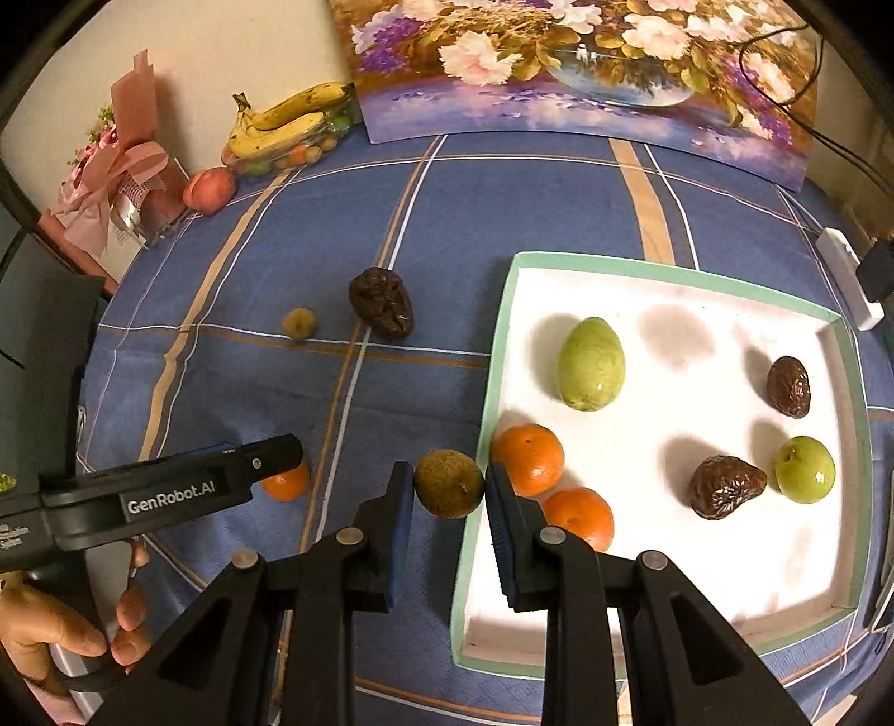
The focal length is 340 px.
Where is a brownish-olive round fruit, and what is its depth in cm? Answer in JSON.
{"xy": [448, 483], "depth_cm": 11.5}
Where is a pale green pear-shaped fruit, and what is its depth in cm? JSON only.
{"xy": [591, 364], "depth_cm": 15.6}
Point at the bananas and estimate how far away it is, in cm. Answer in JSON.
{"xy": [291, 118], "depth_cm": 33.3}
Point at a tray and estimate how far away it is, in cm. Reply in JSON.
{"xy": [498, 358], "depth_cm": 17.8}
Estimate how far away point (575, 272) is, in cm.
20.2
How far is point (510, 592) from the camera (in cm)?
6.7
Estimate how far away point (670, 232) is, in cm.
21.3
